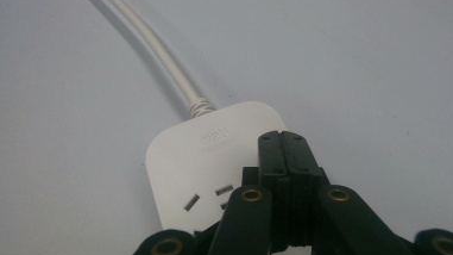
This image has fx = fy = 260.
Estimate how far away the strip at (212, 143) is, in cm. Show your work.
Actual size ≈ 6.3 cm
Endpoints: (159, 216), (242, 103)
Size in pixels = √((242 − 159)² + (216 − 103)²) = 140 px
Depth = focal length × actual size ÷ size in pixels = 260 × 6.3 ÷ 140 = 11.7 cm
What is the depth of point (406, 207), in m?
0.138
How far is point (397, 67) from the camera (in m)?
0.184
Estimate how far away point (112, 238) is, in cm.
12.6
